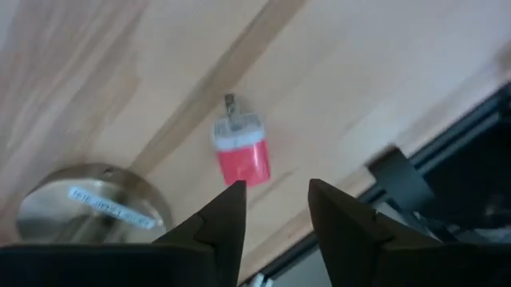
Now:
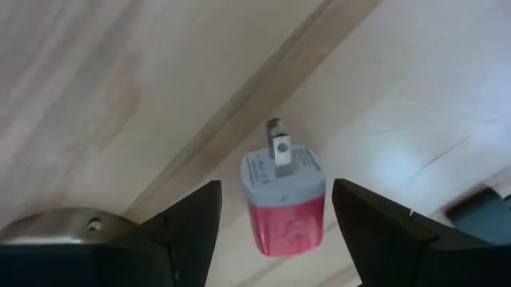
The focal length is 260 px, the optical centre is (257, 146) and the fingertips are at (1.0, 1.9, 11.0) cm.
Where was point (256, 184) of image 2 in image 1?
[218, 136]
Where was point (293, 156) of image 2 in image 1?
[244, 118]
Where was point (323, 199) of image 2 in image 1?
[264, 143]
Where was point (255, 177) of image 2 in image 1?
[218, 133]
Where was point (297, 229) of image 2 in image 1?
[248, 166]
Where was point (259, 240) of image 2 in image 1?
[224, 175]
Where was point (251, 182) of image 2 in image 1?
[215, 136]
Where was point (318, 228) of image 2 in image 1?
[264, 165]
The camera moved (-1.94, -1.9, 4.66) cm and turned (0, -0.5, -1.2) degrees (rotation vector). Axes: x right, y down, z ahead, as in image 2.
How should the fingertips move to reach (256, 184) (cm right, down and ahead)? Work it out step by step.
Same point in image 1: (218, 136)
Lens distortion: small
Corrected for the turn = (218, 136) rotated by (0, 0.5, 1.2) degrees = (221, 135)
Parallax in y = 135 - 184 = -49 px
Pixels from centre = 135 - 146 = -11 px
Depth = (focal length * move down - pixels from centre * move ahead) / parallax = (260 * (-1.9) - (-11) * 4.66) / (-49) = (-494 - (-51.26)) / (-49) = -442.74 / (-49) = 9.0 cm
Right of the camera = (x - centre x) * depth / focal length = (256 - 257) * 9.0 / 260 = 0.0 cm
Down from the camera = (y - centre y) * depth / focal length = (184 - 146) * 9.0 / 260 = 1.3 cm
From the fingertips = (right, down, depth) - fingertips = (0.0, 1.3, 9.0) - (1.0, 1.9, 11.0) = (-1.0, -0.6, -2.0) cm
Between the fingers? maybe
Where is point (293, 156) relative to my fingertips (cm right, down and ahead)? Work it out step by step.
Same point in image 1: (244, 118)
Lens distortion: small
Corrected for the turn = (244, 118) rotated by (0, 0.5, 1.2) degrees = (247, 118)
Parallax in x = 247 - 293 = -46 px
Pixels from centre = 247 - 257 = -10 px
Depth = (focal length * move right - pixels from centre * move ahead) / parallax = (260 * (-1.94) - (-10) * 4.66) / (-46) = (-504.4 - (-46.6)) / (-46) = -457.8 / (-46) = 10.0 cm
Right of the camera = (x - centre x) * depth / focal length = (293 - 257) * 10.0 / 260 = 1.4 cm
Down from the camera = (y - centre y) * depth / focal length = (156 - 146) * 10.0 / 260 = 0.4 cm
From the fingertips = (right, down, depth) - fingertips = (1.4, 0.4, 10.0) - (1.0, 1.9, 11.0) = (0.4, -1.5, -1.0) cm
Between the fingers? maybe
